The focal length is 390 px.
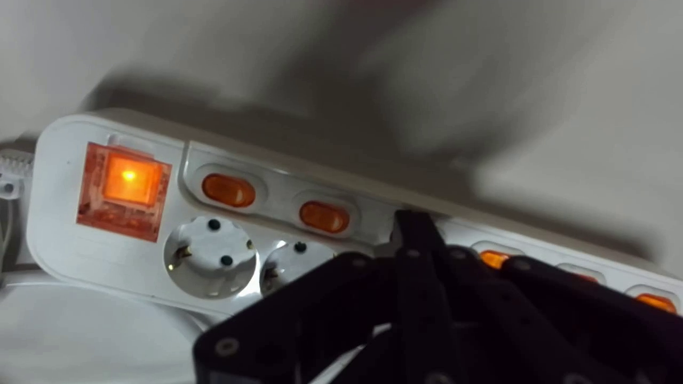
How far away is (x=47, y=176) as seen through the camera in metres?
0.154

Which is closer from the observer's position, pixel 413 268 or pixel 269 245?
pixel 413 268

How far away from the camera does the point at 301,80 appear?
0.618 feet

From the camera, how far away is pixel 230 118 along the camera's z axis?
19.1 cm

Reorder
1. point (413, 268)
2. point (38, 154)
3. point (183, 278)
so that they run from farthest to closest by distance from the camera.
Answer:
point (183, 278) → point (38, 154) → point (413, 268)

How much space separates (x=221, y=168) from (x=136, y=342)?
0.129 m

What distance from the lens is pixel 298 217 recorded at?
0.169 meters

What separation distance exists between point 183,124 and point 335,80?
0.077 m

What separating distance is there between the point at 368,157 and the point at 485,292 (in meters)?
0.112

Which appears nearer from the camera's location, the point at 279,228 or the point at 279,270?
the point at 279,228

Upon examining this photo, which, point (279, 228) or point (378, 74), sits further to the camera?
point (378, 74)

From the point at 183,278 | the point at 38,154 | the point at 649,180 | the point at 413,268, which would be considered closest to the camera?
the point at 413,268

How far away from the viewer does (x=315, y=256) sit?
189 mm

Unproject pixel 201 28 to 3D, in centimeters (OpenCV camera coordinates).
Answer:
(-6.5, -7.6, 18.0)

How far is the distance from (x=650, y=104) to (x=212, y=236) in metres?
0.231

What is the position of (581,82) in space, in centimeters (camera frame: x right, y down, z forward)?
(12.0, -5.6, 19.7)

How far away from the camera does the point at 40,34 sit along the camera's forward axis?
0.177 meters

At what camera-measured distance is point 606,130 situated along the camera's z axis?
0.672 feet

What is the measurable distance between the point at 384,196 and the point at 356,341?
7.0 cm

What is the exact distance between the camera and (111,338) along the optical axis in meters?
0.218

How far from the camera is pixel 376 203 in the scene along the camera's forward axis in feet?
0.563

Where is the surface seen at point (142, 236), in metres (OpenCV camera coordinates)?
(-0.085, 0.018, 0.165)

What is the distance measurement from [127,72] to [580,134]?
22.7cm
